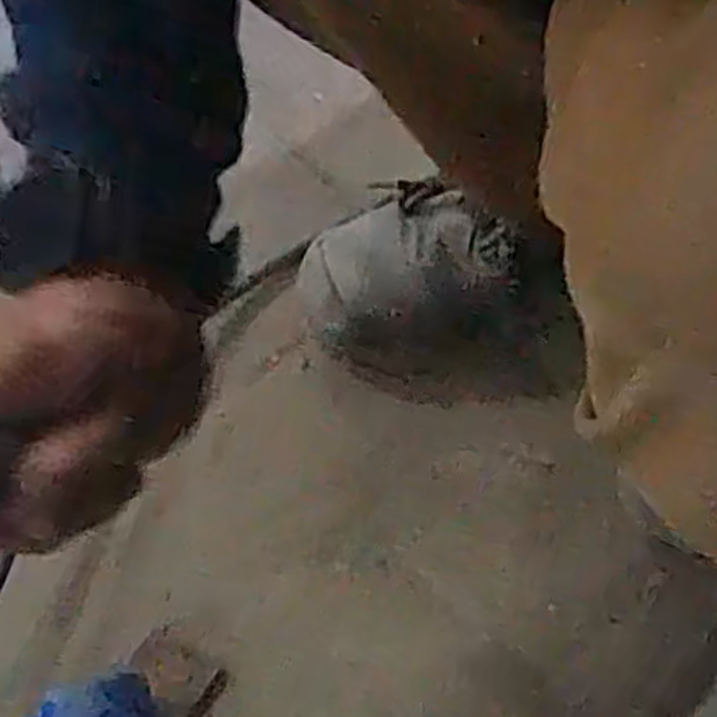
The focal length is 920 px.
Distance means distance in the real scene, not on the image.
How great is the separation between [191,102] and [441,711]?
30.7 cm

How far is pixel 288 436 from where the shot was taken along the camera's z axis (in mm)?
513

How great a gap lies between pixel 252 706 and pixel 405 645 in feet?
0.282

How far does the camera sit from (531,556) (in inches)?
18.94

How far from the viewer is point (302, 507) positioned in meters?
0.503

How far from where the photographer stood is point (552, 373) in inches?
19.99

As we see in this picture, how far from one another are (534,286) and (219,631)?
25.3 centimetres

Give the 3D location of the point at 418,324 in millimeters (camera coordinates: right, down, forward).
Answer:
(35, -18, 526)

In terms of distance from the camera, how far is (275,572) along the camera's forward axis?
0.491 m

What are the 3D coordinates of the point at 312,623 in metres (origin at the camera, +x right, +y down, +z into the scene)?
(-0.025, 0.142, 0.481)

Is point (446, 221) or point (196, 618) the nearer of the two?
point (196, 618)

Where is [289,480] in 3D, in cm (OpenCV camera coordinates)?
(-3.7, 6.8, 50.6)

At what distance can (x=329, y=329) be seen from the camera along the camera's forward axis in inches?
20.69

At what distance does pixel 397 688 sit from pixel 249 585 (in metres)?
0.097

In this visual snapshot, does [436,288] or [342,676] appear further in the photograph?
[436,288]

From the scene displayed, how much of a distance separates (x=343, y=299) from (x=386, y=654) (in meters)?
0.197

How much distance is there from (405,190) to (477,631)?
0.247 meters

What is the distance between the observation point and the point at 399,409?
518 mm

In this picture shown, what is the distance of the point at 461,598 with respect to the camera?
1.582ft

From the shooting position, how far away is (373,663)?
1.548ft
